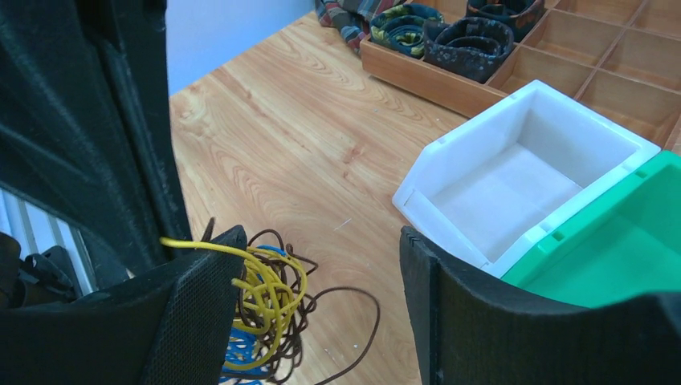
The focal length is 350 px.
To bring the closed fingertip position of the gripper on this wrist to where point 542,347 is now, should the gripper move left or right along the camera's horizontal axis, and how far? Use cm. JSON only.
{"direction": "right", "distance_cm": 3.7}

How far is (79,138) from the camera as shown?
0.291 ft

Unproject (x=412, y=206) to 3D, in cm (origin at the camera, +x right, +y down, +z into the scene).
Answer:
(7.1, 1.5, 32.8)

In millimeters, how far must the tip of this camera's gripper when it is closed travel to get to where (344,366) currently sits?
195

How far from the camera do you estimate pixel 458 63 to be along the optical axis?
38.7 cm

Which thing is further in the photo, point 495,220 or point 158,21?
point 495,220

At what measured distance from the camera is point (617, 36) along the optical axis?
0.39 meters

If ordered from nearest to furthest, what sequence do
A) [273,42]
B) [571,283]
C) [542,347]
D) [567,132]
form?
[542,347]
[571,283]
[567,132]
[273,42]

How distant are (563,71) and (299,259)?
0.37 metres

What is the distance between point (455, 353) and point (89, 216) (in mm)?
115

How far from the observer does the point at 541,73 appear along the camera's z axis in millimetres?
411

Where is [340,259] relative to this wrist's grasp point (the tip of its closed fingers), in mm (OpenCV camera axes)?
(9, 50, 201)

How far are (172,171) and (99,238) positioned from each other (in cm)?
3.4

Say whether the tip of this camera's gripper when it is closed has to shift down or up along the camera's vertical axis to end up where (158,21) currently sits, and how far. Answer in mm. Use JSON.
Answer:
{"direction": "up", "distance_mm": 69}

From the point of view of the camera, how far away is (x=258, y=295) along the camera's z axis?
145 millimetres

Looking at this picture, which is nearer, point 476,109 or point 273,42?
point 476,109

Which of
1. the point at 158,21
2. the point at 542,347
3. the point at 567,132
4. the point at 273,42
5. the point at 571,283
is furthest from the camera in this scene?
the point at 273,42

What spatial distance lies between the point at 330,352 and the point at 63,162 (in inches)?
10.36

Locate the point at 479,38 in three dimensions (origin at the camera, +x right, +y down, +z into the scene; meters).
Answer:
(0.174, -0.185, 0.418)

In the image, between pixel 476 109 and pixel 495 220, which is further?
pixel 476 109

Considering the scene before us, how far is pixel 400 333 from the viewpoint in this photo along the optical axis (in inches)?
11.85

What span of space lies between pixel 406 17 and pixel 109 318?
0.49 metres

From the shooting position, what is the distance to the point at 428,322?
10.9 cm

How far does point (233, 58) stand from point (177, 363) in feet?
1.96

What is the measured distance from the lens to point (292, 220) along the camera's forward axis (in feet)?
1.27

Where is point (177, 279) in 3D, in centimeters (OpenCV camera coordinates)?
(-4.1, 2.3, 8.9)

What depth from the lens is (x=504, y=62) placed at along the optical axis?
15.38 inches
